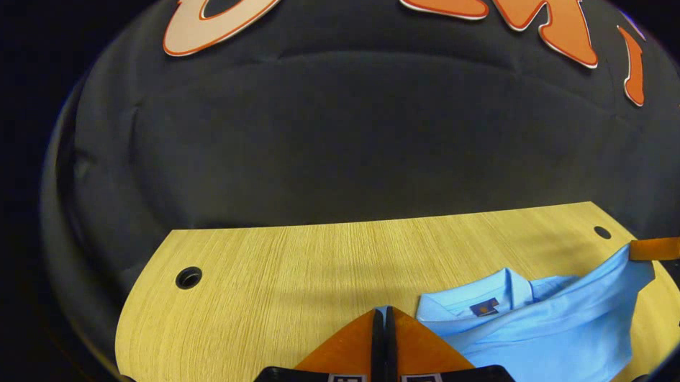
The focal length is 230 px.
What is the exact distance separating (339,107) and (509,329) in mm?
366

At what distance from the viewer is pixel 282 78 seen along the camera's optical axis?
10.34 inches

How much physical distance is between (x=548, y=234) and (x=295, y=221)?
0.495 m

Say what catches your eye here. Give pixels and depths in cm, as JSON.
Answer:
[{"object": "wooden table", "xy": [268, 286], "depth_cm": 28.7}, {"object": "blue shirt", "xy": [542, 336], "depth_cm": 13.0}, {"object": "collar", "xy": [499, 293], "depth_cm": 21.3}]

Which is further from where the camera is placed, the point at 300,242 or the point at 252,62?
the point at 300,242

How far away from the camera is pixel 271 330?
21.8cm

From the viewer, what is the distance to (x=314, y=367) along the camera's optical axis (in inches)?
2.62

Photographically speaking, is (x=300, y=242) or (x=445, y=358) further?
(x=300, y=242)

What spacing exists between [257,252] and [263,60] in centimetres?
32.9

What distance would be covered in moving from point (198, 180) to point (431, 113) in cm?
39.4

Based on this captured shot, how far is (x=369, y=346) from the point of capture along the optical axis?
3.28 inches

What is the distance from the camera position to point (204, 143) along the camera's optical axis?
317mm

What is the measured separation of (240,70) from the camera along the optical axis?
0.254 m

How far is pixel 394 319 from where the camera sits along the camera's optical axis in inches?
4.23

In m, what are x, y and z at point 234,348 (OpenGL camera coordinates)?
(-0.140, -0.202, -0.190)

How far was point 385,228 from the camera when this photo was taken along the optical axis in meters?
0.387

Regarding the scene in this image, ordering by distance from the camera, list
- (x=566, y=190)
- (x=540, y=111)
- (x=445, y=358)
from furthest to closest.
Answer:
(x=566, y=190) → (x=540, y=111) → (x=445, y=358)

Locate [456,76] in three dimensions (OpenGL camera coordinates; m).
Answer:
(0.141, 0.175, -0.237)
